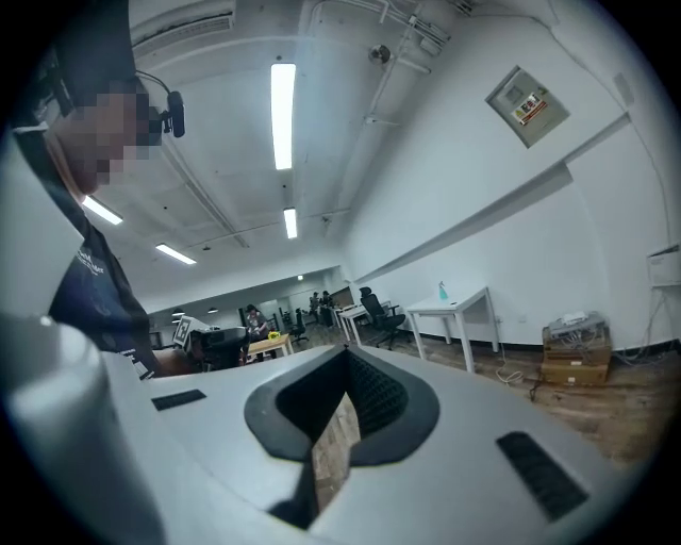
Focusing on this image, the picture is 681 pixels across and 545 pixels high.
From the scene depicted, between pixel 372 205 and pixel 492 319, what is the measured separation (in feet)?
8.044

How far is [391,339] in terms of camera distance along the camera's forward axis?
2730 mm

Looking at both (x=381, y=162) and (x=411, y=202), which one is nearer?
(x=411, y=202)

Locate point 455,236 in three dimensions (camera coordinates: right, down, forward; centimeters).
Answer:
(124.8, -35.1, 161.8)

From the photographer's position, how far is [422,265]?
2.234 m

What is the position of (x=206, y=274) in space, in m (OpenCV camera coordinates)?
(-4.063, 0.192, 3.809)

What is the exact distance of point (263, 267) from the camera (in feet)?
14.179

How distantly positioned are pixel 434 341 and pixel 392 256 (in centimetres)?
154.2

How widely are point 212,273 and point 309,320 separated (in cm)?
354.8

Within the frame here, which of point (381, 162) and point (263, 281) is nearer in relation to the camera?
point (381, 162)

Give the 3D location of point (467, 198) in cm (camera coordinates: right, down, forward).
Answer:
(112.4, -64.2, 122.1)

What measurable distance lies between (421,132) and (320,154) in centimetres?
151.6

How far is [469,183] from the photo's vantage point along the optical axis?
1.151 m

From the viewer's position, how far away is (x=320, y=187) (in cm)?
298.3

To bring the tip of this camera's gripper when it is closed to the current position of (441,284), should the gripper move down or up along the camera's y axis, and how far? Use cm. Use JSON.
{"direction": "down", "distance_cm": 14.1}

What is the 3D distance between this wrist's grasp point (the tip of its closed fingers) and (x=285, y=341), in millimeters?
2609

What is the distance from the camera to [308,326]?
584.2 cm

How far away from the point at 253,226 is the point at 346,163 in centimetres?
272.1

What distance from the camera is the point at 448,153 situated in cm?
123.1

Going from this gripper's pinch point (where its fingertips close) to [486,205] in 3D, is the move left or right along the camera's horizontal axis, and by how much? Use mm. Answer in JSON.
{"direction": "right", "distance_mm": 1211}

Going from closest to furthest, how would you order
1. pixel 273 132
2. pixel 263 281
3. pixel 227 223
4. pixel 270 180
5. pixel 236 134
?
pixel 273 132
pixel 236 134
pixel 270 180
pixel 227 223
pixel 263 281

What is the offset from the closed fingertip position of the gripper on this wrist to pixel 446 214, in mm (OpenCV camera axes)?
(1057, -613, 1388)

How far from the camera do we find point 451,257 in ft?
5.702

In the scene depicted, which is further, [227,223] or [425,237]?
[227,223]

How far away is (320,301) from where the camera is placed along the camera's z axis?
18.222 feet

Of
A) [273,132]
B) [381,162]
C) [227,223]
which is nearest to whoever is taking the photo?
[273,132]

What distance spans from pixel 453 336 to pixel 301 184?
351.1cm
